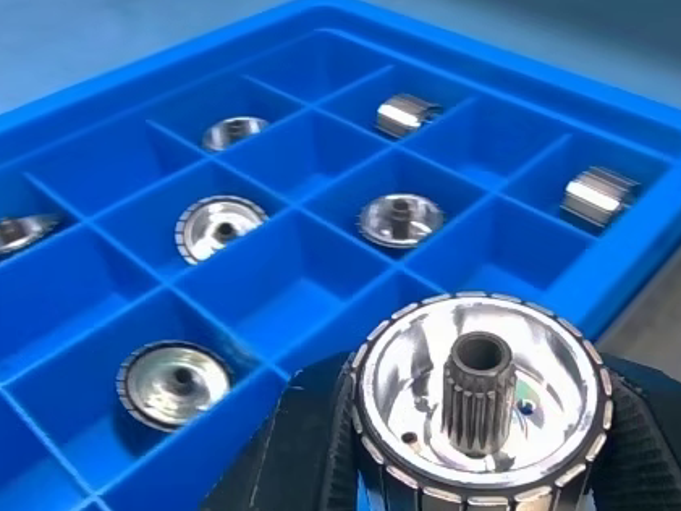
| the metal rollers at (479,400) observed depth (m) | 0.079 |
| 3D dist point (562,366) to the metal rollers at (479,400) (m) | 0.015 |
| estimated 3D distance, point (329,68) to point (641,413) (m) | 0.338 |
